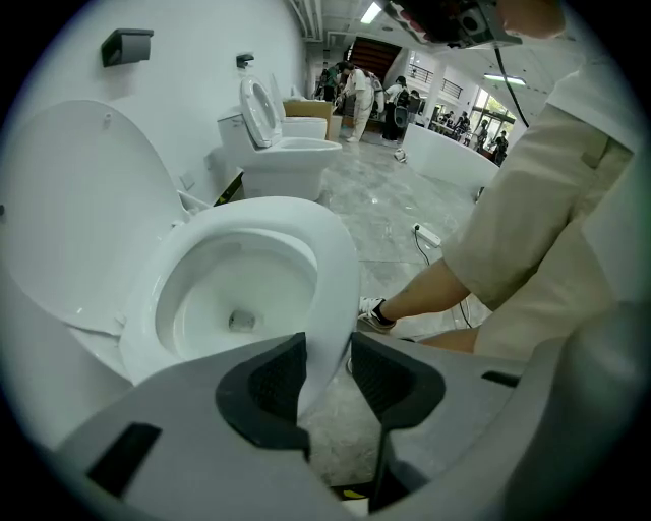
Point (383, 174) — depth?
Roughly 163.4 centimeters.

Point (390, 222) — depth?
Roughly 108.8 centimeters.

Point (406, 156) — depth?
Roughly 207.1 centimeters.

